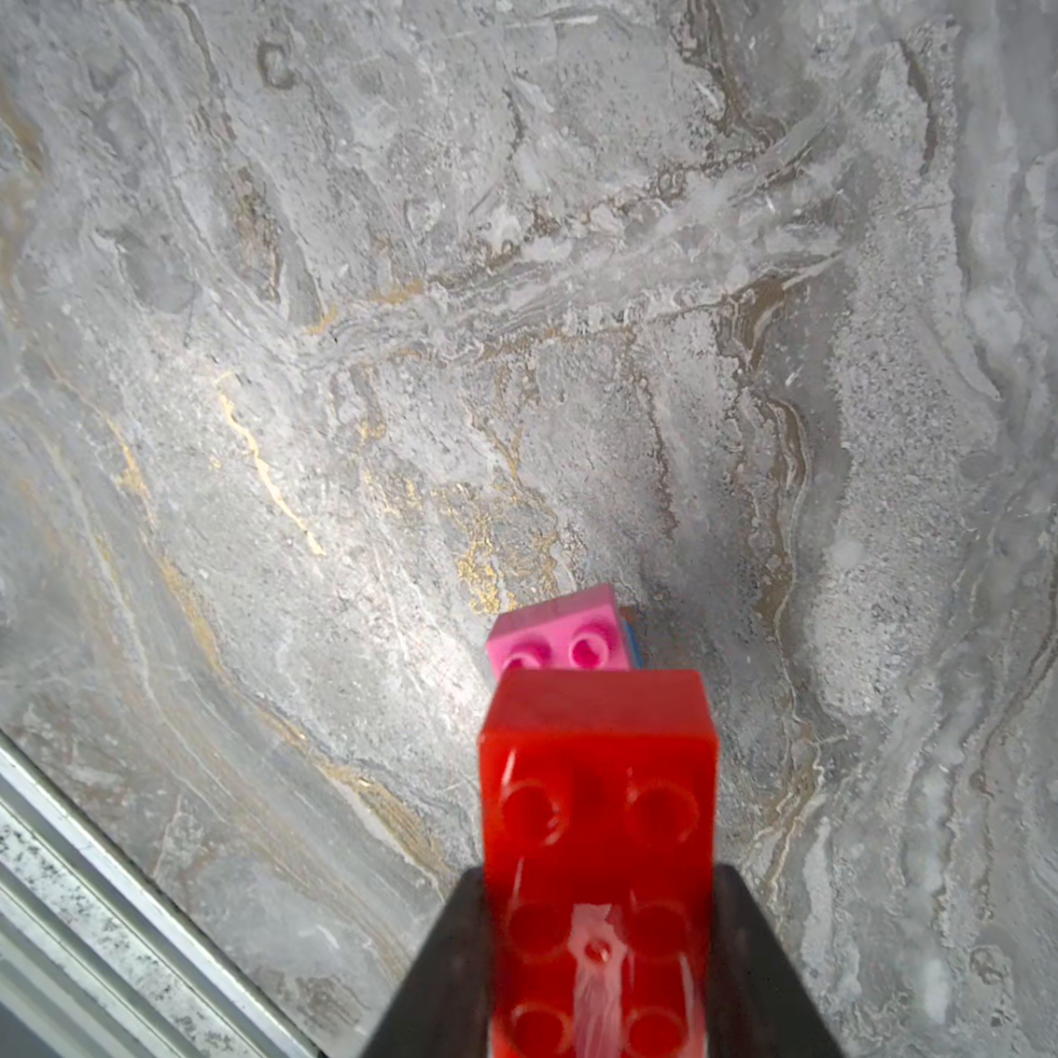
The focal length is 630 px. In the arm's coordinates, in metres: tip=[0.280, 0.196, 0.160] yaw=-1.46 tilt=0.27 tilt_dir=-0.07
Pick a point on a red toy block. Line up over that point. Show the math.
Red toy block: at (598, 748)
Going straight down, the gripper lands at: (610, 905)
Error right in the image ≈ -0.002 m
Error up in the image ≈ 0.029 m
Image right, in the arm's axes = (cos(yaw), sin(yaw)) = (cos(-1.46), sin(-1.46)) = (0.111, -0.994)
Image up, in the arm's axes = (-sin(yaw), cos(yaw)) = (0.994, 0.111)
Move = error right × image right + error up × image up = -0.002 × (0.111, -0.994) + 0.029 × (0.994, 0.111) = (0.029, 0.005) m
New position = tip + move = (0.280, 0.196) + (0.029, 0.005) = (0.309, 0.201) m
Length of the move = √(0.029² + 0.005²) = 0.029 m
Lined up before the move (within 0.02 m)? 0.029 ≥ 0.02, so no
